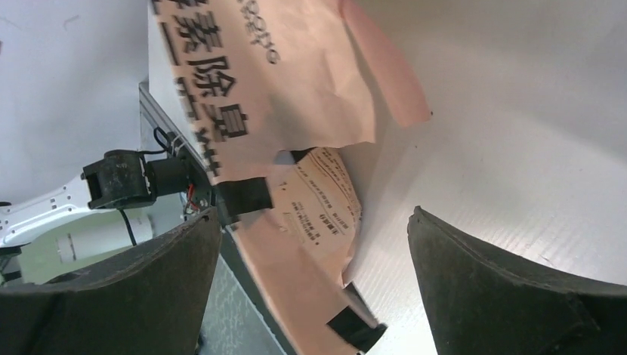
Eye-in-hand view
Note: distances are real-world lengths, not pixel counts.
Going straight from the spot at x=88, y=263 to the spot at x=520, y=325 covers 97.0cm.
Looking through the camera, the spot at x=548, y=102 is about 16.7cm away.
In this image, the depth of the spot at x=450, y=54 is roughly 20.1cm.
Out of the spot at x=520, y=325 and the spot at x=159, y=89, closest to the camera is the spot at x=520, y=325.
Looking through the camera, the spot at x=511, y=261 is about 8.7cm away.
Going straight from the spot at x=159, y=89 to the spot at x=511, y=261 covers 69.7cm.
